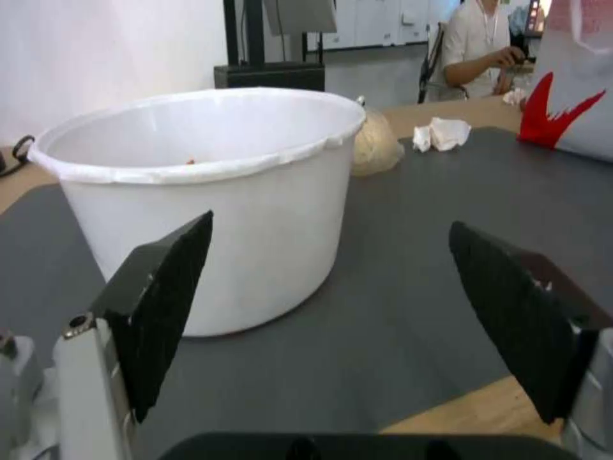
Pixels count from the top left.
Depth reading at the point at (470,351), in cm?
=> Estimated at 18 cm.
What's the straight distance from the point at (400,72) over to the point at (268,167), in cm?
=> Best guess: 327 cm.
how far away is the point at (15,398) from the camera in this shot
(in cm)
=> Close to 7 cm.
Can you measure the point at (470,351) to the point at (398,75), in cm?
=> About 322 cm.
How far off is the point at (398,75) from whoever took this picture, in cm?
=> The camera is 306 cm from the point at (398,75).
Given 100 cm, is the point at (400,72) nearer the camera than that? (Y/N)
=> N
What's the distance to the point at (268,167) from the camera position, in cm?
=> Estimated at 15 cm.
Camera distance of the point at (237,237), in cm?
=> 16 cm, roughly.
